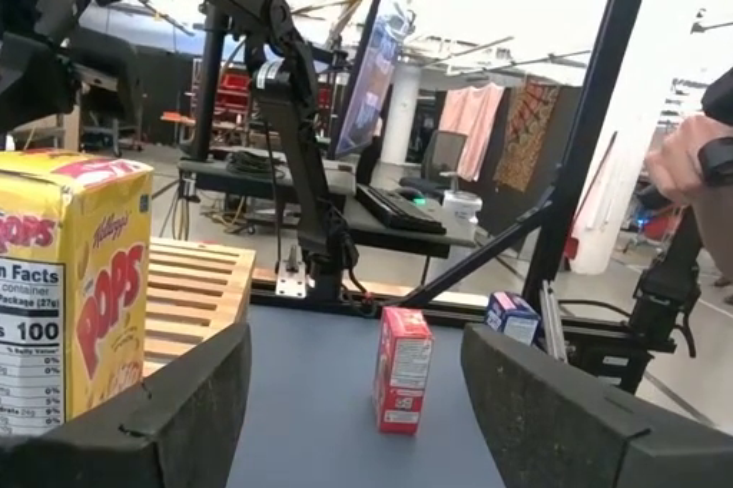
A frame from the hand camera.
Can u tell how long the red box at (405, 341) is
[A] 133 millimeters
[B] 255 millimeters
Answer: [A]
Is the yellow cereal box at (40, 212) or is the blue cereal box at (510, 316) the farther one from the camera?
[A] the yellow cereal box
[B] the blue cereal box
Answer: [B]
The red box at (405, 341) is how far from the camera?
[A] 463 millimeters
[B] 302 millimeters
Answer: [A]
